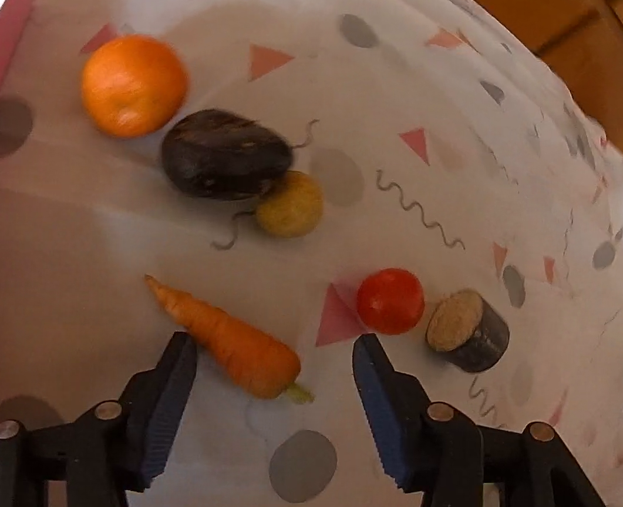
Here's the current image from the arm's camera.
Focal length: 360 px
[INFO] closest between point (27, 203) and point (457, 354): point (27, 203)
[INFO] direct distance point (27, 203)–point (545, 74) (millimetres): 529
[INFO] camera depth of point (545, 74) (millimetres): 355
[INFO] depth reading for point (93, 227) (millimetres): 113
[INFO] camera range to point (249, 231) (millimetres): 143
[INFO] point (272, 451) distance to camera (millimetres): 123
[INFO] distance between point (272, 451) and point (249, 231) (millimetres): 88
